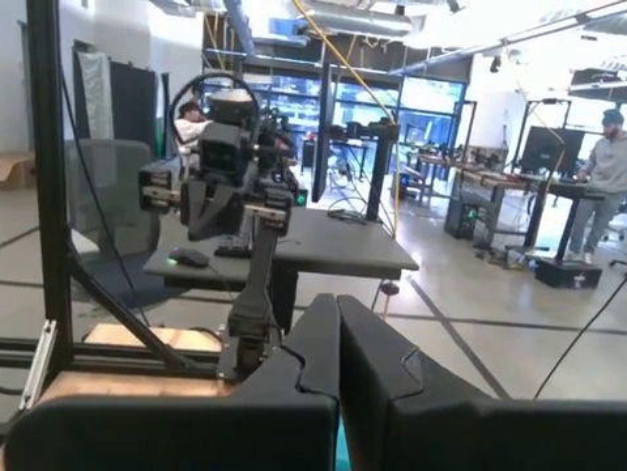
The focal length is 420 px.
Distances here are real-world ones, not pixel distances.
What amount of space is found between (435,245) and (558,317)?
1738 millimetres

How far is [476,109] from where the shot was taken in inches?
219.60

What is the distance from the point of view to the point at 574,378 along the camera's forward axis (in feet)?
8.746

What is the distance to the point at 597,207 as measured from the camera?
14.851 feet

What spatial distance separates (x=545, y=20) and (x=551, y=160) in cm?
188.0

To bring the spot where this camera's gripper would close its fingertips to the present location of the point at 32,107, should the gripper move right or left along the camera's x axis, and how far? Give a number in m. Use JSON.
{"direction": "left", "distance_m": 0.451}

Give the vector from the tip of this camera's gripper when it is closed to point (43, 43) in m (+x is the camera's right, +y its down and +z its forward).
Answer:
(-0.418, -0.311, 0.519)

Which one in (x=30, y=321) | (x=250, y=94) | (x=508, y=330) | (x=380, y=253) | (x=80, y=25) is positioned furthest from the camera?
(x=80, y=25)

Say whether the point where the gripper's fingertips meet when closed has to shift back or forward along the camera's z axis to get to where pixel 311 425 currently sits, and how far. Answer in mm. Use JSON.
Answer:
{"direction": "back", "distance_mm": 75}

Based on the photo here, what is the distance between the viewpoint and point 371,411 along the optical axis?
6.9 centimetres

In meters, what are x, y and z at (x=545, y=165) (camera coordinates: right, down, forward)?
(2.387, -0.719, 4.414)

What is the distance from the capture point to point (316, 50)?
5707 mm

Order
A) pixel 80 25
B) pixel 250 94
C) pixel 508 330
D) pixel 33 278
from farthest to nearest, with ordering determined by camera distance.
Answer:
pixel 80 25 → pixel 508 330 → pixel 33 278 → pixel 250 94

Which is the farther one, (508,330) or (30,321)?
(508,330)

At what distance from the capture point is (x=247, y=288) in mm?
817

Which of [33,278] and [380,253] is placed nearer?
[380,253]

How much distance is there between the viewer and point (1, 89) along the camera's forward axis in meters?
4.784

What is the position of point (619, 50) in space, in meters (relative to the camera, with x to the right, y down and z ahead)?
(3.760, -2.268, 5.281)

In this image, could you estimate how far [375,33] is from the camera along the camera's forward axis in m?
5.501

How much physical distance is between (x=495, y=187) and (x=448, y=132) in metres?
1.115

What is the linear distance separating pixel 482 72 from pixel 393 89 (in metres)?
1.138

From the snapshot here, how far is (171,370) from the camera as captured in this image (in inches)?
31.71

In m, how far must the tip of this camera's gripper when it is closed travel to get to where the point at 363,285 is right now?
3.543

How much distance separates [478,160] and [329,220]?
178.16 inches

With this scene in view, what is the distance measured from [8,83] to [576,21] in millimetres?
6616

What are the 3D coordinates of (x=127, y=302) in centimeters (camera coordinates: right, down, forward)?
(-78.5, 28.4, 175.1)

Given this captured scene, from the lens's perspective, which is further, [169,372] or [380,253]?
[380,253]
